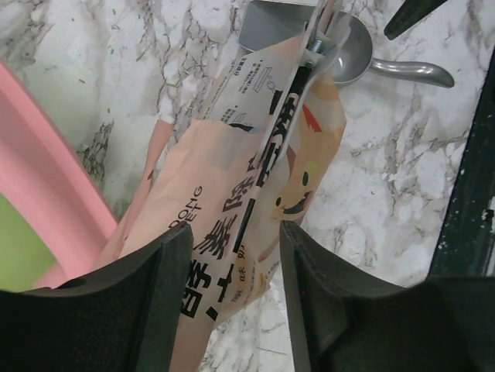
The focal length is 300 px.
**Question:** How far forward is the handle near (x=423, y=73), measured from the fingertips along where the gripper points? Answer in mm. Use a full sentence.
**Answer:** The fingertips would draw even with the handle near (x=423, y=73) after a forward move of 205 mm.

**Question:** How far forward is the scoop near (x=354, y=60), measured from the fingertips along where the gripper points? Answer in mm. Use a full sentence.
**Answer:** The fingertips would draw even with the scoop near (x=354, y=60) after a forward move of 234 mm.

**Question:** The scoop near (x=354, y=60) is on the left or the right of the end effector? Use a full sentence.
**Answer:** Compared with the jaws, the scoop near (x=354, y=60) is off to the right.

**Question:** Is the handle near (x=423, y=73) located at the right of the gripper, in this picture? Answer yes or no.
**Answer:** Yes.

